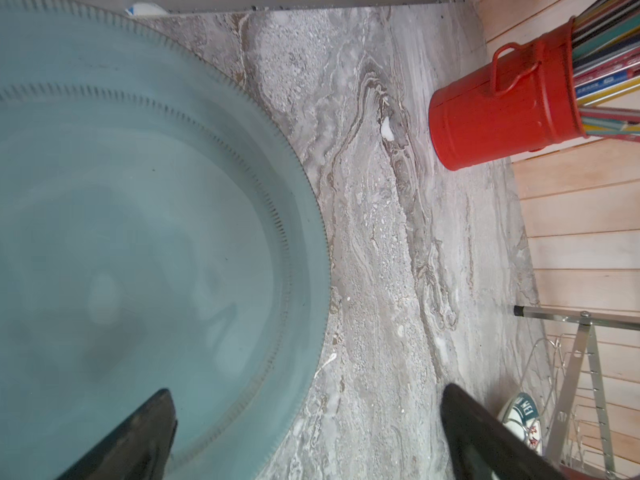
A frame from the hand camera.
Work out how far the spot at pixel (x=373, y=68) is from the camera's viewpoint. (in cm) ~25.5 cm
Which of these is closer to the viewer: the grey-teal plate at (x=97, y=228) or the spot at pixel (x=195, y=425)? the grey-teal plate at (x=97, y=228)
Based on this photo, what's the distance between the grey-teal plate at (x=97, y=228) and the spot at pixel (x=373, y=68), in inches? ~9.8 in
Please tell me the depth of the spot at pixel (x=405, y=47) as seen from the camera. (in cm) ~29.0 cm
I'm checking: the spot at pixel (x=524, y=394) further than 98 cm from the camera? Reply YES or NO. NO
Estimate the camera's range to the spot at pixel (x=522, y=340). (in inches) ~18.3 in
